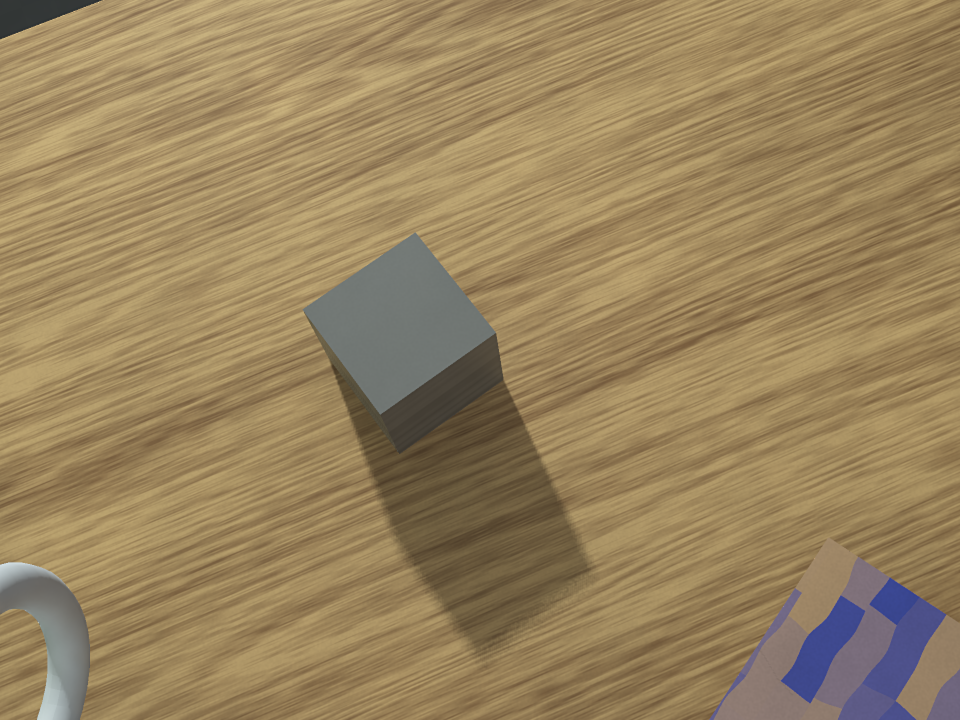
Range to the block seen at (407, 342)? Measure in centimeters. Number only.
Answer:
31.3
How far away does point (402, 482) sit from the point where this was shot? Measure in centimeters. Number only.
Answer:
33.8
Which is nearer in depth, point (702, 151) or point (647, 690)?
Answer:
point (647, 690)
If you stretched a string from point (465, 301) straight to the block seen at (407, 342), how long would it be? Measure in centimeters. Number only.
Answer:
1.8
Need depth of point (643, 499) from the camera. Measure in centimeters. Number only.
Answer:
33.1
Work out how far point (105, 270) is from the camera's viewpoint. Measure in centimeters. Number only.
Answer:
36.7
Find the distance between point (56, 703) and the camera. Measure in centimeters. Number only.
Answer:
29.4
